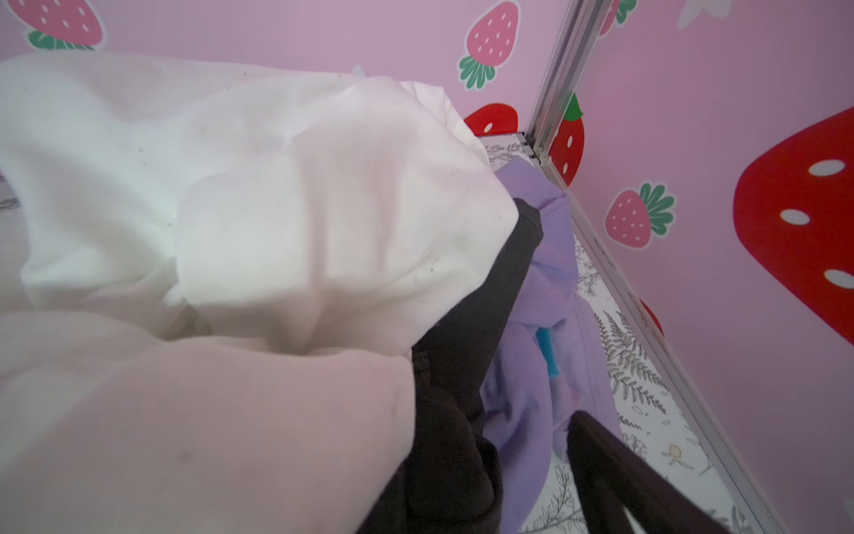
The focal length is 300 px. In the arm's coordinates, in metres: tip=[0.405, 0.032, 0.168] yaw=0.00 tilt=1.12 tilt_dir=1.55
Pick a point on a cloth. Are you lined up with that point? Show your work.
Cloth: pixel (295, 210)
Going straight down, the gripper lands at: (415, 448)
Gap right in the picture ≈ -0.042 m
Gap up in the picture ≈ 0.056 m
Picture right, in the arm's axes = (cos(yaw), sin(yaw)) = (cos(0.00), sin(0.00)) = (1.000, 0.000)
Picture up, in the arm's axes = (-sin(yaw), cos(yaw)) = (0.000, 1.000)
Move = gap right × picture right + gap up × picture up = -0.042 × (1.000, 0.000) + 0.056 × (0.000, 1.000) = (-0.042, 0.056) m
New position = tip + move = (0.405, 0.032) + (-0.042, 0.056) = (0.363, 0.088) m
Distance to move = √((-0.042)² + 0.056²) = 0.070 m
Lined up (within 0.02 m)? 0.070 ≥ 0.02, so no
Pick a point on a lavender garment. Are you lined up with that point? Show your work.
Lavender garment: pixel (532, 403)
Going straight down, the gripper lands at: (415, 448)
Gap right in the picture ≈ 0.077 m
Gap up in the picture ≈ 0.031 m
Picture right, in the arm's axes = (cos(yaw), sin(yaw)) = (cos(0.00), sin(0.00)) = (1.000, 0.000)
Picture up, in the arm's axes = (-sin(yaw), cos(yaw)) = (0.000, 1.000)
Move = gap right × picture right + gap up × picture up = 0.077 × (1.000, 0.000) + 0.031 × (0.000, 1.000) = (0.077, 0.031) m
New position = tip + move = (0.405, 0.032) + (0.077, 0.031) = (0.482, 0.063) m
Distance to move = √(0.077² + 0.031²) = 0.083 m
Lined up (within 0.02 m)? 0.083 ≥ 0.02, so no
